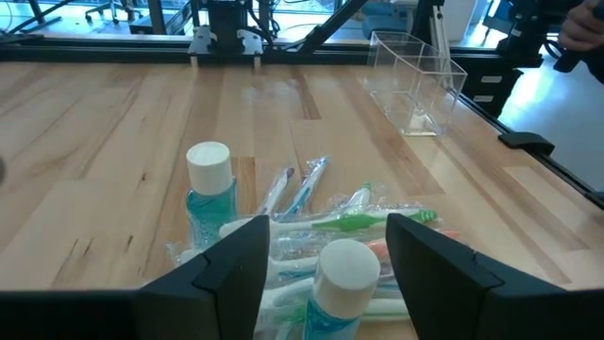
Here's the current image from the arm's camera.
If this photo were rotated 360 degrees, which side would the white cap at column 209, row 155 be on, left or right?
left

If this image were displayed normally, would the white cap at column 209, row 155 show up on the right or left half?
left

